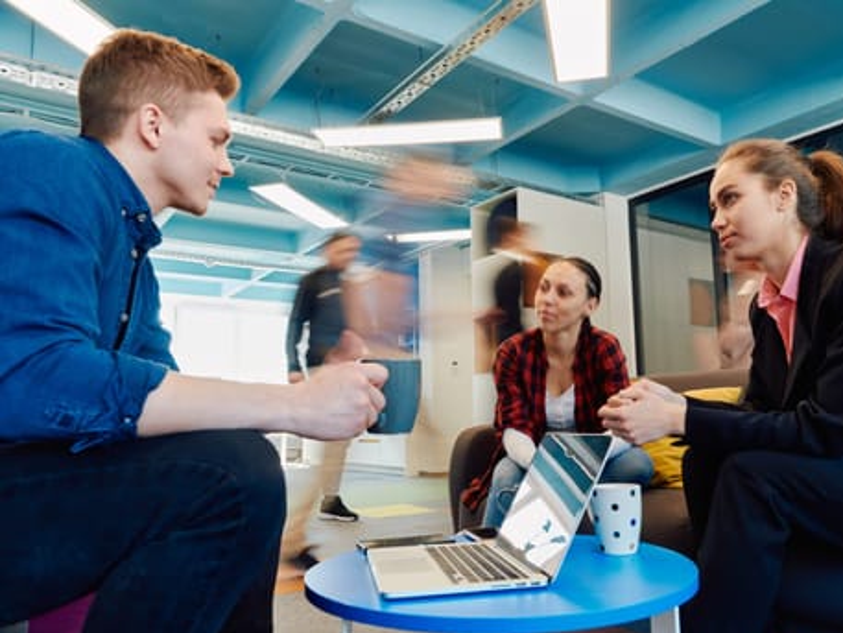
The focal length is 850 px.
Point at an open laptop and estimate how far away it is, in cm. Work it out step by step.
Position in the image: (517, 532)
Edge pixels: (384, 597), (611, 441)
Size in the image = sqrt((611 - 384)**2 + (597 - 441)**2) = 275 px
Real size ~ 42.9 cm
Depth = focal length * real size / size in the image = 850 * 42.9 / 275 = 132.6 cm
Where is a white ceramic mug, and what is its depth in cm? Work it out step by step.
Position in the image: (617, 517)
Edge pixels: (615, 482), (620, 554)
Size in the image = sqrt((620 - 615)**2 + (554 - 482)**2) = 72 px
Real size ~ 11.9 cm
Depth = focal length * real size / size in the image = 850 * 11.9 / 72 = 140.5 cm
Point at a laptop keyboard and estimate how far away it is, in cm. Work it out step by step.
Position in the image: (473, 563)
Edge pixels: (428, 550), (528, 574)
Size in the image = sqrt((528 - 428)**2 + (574 - 550)**2) = 103 px
Real size ~ 15.7 cm
Depth = focal length * real size / size in the image = 850 * 15.7 / 103 = 129.6 cm
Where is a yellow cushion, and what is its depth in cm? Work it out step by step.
Position in the image: (674, 451)
Edge pixels: (650, 484), (725, 386)
Size in the image = sqrt((725 - 650)**2 + (484 - 386)**2) = 123 px
Real size ~ 33.1 cm
Depth = focal length * real size / size in the image = 850 * 33.1 / 123 = 228.7 cm
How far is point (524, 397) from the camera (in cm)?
226.0
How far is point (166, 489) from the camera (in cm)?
103.1
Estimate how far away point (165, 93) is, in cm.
129.2
